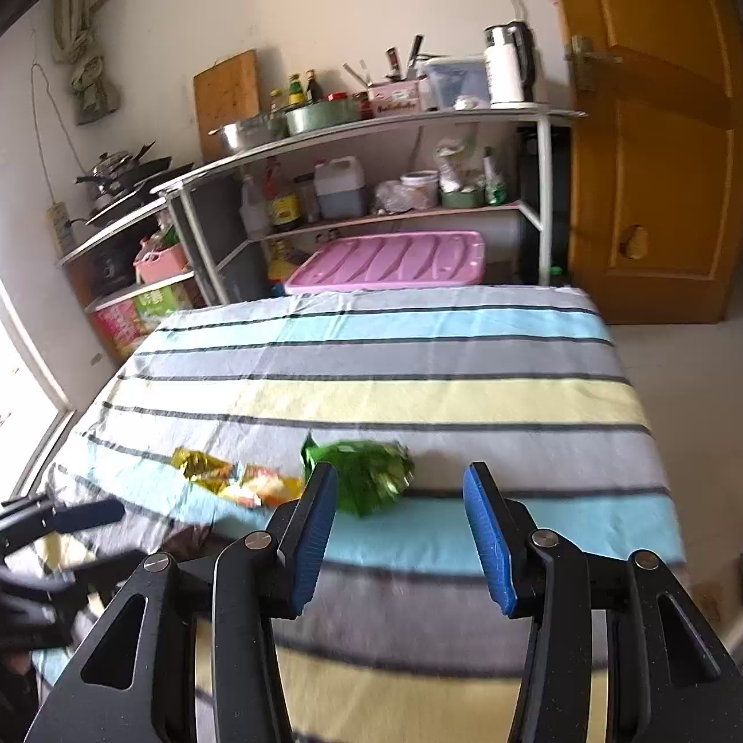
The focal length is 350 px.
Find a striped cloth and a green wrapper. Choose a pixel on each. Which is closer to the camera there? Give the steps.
Striped cloth: at (401, 650), depth ≈ 13.4 cm
Green wrapper: at (372, 471), depth ≈ 18.7 cm
Depths: 13.4 < 18.7
Closer: striped cloth
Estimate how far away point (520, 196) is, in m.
1.04
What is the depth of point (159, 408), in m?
0.30
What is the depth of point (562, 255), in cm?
98.8
